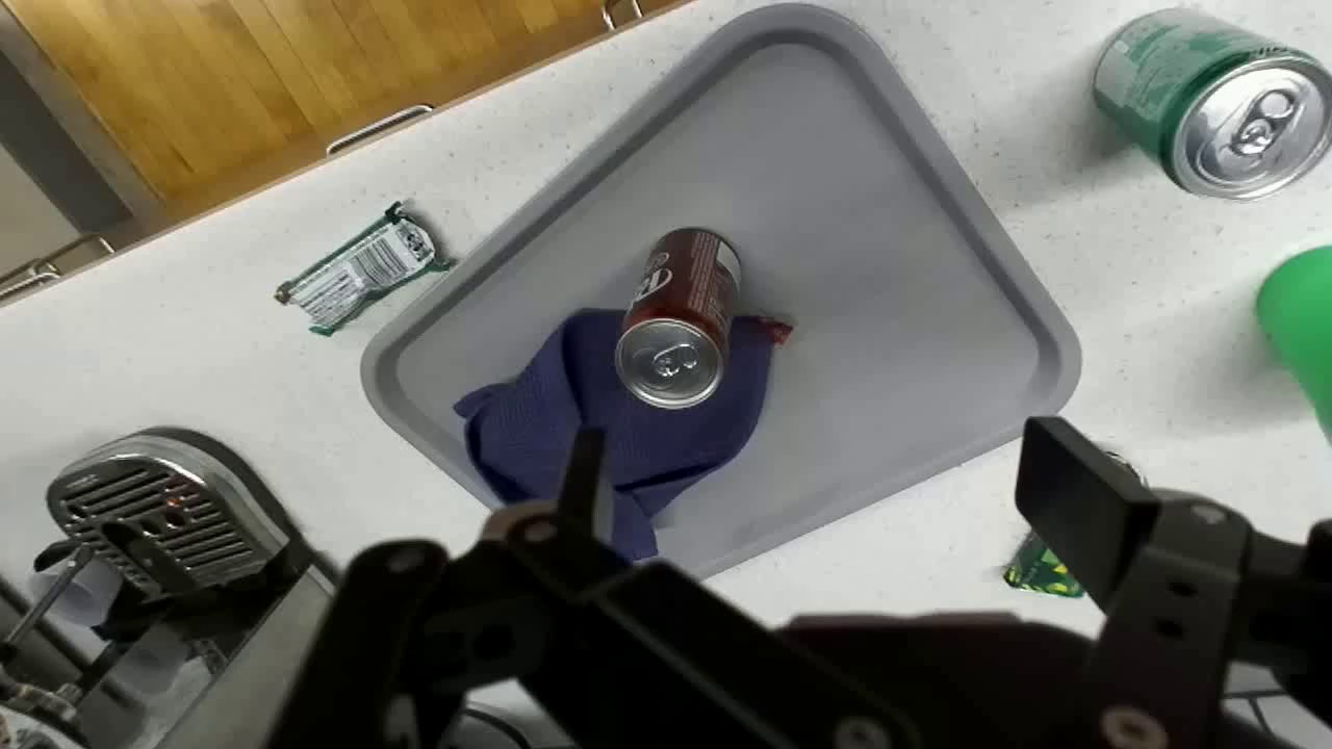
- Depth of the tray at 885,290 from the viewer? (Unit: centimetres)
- 45.0 cm
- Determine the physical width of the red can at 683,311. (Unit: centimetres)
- 5.2 cm
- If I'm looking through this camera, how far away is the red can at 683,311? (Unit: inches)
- 14.4 in
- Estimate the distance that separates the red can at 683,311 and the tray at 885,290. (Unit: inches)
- 5.8 in
